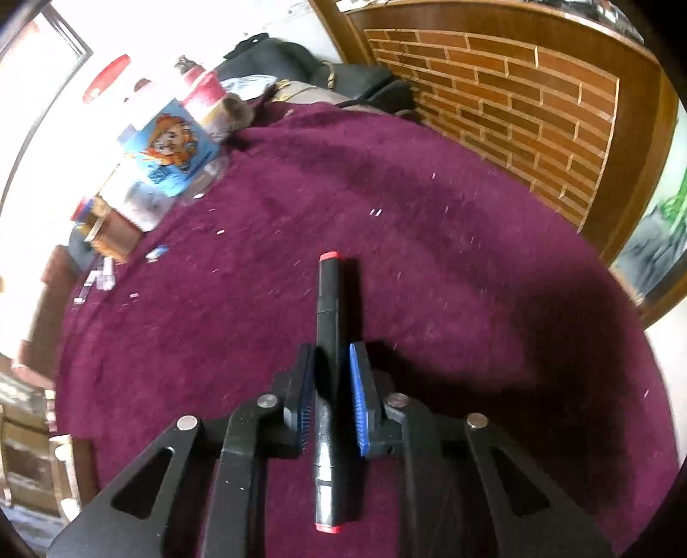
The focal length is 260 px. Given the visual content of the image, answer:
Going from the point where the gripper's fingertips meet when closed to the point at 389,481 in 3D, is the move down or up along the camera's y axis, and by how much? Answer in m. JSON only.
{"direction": "down", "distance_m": 0.053}

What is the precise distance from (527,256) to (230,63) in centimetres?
147.3

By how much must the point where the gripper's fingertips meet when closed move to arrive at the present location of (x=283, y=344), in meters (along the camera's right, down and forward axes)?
(-0.028, 0.000, 0.022)

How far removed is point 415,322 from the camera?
12.4 centimetres

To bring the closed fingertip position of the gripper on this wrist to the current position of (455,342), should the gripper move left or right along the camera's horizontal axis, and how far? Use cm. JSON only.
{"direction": "right", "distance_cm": 5.7}

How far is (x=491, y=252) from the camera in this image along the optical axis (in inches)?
4.39

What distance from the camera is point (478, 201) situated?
0.122m

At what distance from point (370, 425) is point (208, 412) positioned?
0.429 ft

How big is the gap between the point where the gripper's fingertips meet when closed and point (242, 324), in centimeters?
7.3

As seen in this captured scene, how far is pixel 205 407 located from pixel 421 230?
0.587 feet

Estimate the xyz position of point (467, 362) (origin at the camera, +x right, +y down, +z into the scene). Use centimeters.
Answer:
(6.1, 3.6, 10.3)

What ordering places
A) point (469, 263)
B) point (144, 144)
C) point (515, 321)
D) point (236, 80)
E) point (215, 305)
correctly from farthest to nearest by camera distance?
1. point (236, 80)
2. point (144, 144)
3. point (215, 305)
4. point (469, 263)
5. point (515, 321)

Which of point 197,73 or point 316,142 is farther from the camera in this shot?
point 197,73

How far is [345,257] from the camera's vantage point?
161 mm

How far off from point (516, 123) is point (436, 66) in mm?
303

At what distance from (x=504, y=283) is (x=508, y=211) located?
42mm

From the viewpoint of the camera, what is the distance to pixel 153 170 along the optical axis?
244 mm

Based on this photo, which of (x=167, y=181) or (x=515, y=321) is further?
(x=167, y=181)

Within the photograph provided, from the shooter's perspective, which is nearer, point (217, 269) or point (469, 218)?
point (469, 218)

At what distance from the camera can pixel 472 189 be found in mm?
126

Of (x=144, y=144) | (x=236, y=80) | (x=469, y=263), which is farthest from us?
(x=236, y=80)

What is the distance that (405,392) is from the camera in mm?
111

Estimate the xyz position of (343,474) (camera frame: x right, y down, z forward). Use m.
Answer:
(0.006, 0.079, 0.088)

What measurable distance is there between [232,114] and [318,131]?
0.650 ft

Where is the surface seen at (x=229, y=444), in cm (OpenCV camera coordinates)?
(-2.7, 4.3, 5.7)

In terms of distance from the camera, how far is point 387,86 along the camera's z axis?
0.755 meters

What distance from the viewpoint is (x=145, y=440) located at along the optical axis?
0.528ft
